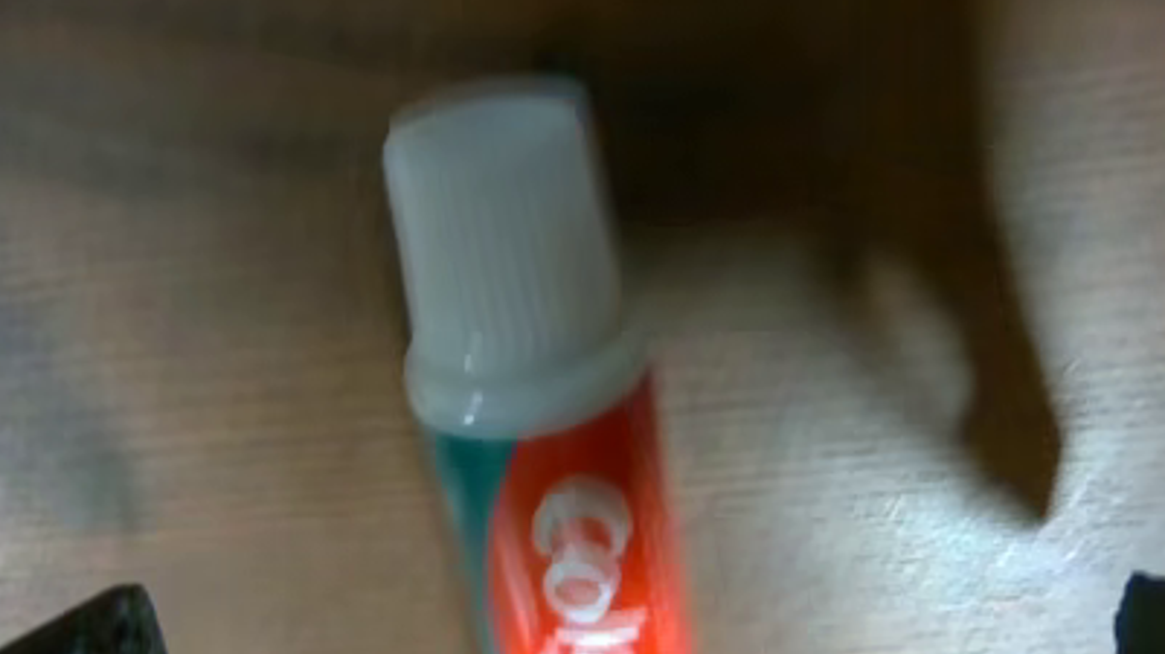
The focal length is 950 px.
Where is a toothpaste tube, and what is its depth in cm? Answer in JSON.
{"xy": [527, 353], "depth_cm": 7.6}
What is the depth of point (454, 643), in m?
0.116
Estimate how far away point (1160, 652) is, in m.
0.082
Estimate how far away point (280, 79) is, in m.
0.087
